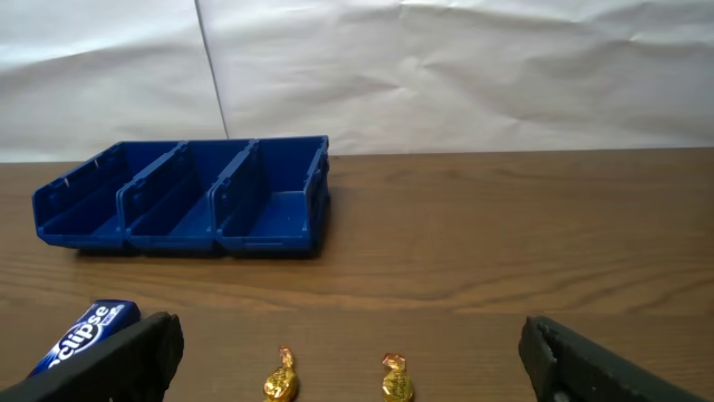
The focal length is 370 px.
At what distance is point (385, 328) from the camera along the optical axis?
306 mm

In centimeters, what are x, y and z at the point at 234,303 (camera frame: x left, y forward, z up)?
(11.2, 34.1, -9.2)

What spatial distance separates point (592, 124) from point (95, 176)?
27.60 inches

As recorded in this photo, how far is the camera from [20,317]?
33.8cm

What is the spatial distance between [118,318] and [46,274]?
0.548 feet

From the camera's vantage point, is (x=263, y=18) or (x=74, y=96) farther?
(x=74, y=96)

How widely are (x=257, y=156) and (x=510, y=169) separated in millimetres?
366

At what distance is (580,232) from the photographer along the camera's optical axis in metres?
0.403

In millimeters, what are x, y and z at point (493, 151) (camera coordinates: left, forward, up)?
(-224, 589, 86)

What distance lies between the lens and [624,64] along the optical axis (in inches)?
20.10

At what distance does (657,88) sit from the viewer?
52.4 cm

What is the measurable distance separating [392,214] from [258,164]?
18.0 cm

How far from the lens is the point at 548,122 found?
560 mm

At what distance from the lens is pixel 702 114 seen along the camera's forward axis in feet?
1.767

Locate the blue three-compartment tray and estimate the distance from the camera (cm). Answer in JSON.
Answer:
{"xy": [183, 195], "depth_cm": 47.1}

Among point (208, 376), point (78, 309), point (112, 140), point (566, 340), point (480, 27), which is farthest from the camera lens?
point (112, 140)

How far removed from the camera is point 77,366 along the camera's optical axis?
2.68 inches
